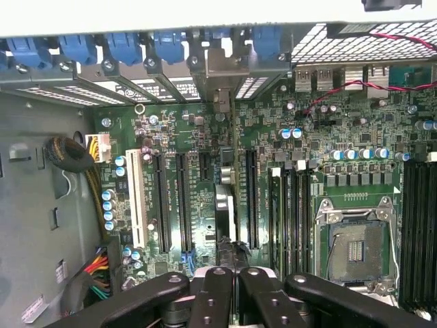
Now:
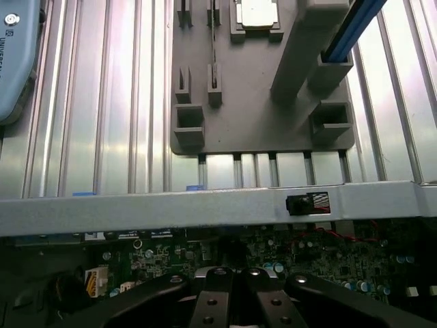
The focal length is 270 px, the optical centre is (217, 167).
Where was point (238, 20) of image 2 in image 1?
out of view
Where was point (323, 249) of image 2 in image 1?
[345, 116]
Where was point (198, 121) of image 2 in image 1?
out of view
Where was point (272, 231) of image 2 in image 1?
[292, 95]
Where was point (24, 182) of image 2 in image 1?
out of view
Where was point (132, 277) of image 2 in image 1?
[137, 144]
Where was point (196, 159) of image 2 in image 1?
hidden
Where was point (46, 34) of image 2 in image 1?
out of view
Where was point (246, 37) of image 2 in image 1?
out of view
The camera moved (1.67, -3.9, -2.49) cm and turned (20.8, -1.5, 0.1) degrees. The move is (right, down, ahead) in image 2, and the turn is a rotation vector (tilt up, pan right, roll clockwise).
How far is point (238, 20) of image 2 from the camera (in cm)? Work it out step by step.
Match in image 1: out of view, so can't triangulate
Depth by eye ≈ 32.6 cm
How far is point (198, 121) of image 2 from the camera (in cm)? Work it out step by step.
Match in image 1: out of view, so can't triangulate
Depth by eye ≈ 29.1 cm
